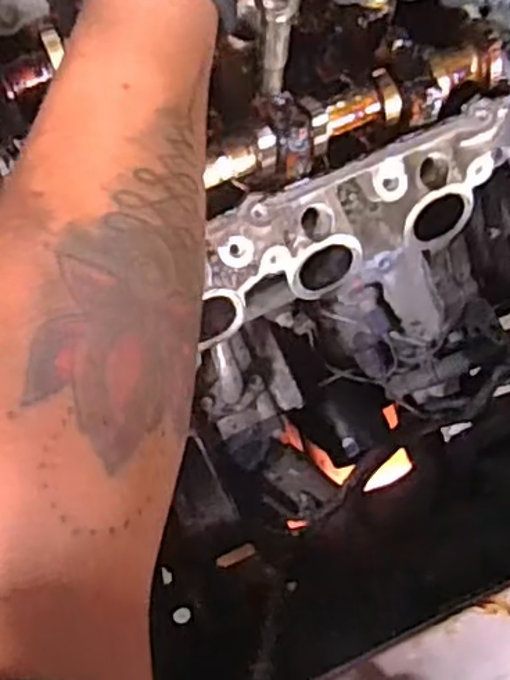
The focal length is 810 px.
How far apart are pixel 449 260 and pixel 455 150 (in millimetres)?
171

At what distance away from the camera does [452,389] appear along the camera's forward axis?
0.731 metres

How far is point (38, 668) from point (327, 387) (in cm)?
55.4

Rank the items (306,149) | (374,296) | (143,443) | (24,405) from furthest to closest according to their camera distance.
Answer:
(374,296) > (306,149) > (143,443) > (24,405)

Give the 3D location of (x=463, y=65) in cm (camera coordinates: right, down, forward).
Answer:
(12.8, -16.4, 52.2)

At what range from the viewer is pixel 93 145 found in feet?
0.849

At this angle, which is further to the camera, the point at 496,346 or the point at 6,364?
the point at 496,346

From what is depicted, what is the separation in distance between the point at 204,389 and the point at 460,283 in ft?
0.764

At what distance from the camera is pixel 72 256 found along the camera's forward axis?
0.242 meters

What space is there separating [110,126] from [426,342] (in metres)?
0.517

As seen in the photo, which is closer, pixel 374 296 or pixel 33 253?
pixel 33 253

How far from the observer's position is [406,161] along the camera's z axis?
20.38 inches

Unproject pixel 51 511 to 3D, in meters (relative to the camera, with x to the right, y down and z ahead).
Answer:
(-0.056, 0.047, 0.220)

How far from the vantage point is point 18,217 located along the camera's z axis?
0.249 metres

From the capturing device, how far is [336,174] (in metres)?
0.505

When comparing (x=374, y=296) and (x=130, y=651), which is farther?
(x=374, y=296)

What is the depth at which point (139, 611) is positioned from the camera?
0.764 ft

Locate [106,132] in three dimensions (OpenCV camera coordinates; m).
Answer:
(-0.045, -0.062, 0.260)

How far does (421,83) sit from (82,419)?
0.350 metres

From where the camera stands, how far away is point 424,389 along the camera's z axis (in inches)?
28.93

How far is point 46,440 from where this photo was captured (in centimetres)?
22.2

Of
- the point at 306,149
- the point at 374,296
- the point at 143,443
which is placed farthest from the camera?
the point at 374,296

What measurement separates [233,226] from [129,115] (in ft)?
0.752
